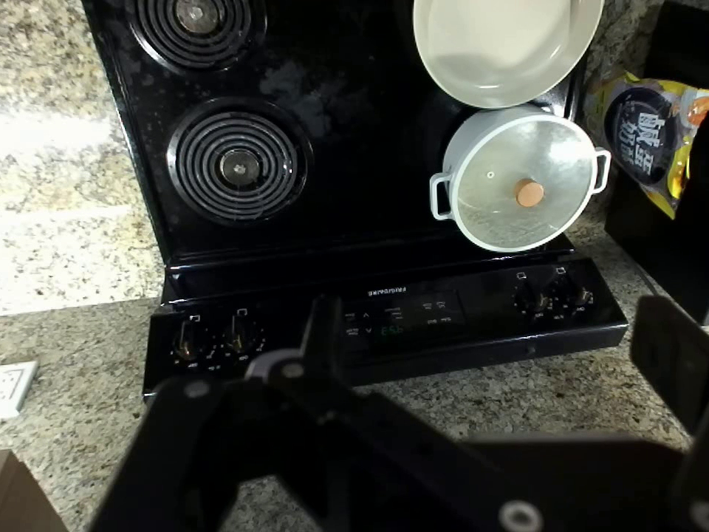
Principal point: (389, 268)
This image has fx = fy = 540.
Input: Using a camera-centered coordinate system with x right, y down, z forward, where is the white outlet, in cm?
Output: (-60.4, 18.7, 85.5)
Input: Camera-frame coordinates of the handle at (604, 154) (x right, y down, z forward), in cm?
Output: (34.8, -18.3, 87.9)
